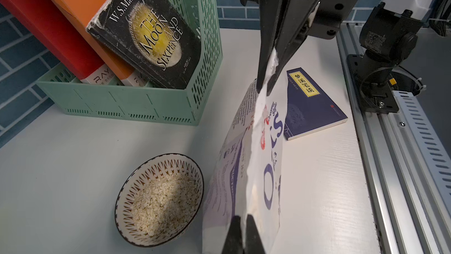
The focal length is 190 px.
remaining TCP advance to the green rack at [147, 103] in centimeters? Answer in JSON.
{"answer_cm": 26.2}
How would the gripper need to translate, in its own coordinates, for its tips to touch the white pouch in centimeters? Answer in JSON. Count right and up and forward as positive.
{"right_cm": 0.0, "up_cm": 1.9, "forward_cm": -0.1}
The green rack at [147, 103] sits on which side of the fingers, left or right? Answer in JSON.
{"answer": "left"}
